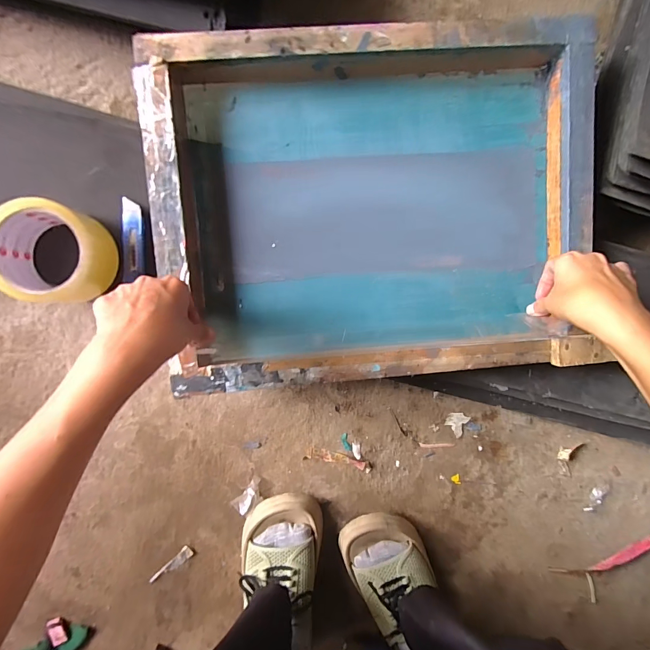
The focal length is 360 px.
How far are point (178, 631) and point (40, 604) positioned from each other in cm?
18.4

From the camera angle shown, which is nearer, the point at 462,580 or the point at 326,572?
the point at 462,580

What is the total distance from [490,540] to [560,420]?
8.01 inches

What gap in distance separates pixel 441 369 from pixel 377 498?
0.233m

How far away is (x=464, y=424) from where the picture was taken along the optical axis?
0.481m

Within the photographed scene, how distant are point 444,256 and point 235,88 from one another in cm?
29.3

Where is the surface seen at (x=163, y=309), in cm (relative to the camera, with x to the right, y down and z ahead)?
(-12.0, -1.1, 28.3)

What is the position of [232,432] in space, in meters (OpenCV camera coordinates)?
(-0.121, 0.147, 0.492)

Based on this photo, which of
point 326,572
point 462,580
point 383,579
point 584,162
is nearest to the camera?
point 584,162

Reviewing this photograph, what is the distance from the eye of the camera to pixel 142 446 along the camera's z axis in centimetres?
49.3

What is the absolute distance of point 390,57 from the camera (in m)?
0.363

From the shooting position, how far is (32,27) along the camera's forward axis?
1.491 feet

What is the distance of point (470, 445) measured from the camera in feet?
1.586

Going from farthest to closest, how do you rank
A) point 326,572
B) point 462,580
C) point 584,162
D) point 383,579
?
point 326,572
point 462,580
point 383,579
point 584,162

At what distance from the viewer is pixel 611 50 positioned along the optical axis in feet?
1.309

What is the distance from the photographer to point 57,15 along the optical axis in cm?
44.8

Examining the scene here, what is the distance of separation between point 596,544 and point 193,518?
589 mm

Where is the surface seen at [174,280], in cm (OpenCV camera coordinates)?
(-12.5, -3.7, 31.5)

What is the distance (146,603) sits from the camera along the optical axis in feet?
1.664

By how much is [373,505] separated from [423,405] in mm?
160

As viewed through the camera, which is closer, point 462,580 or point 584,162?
point 584,162

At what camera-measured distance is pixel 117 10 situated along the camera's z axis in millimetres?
379
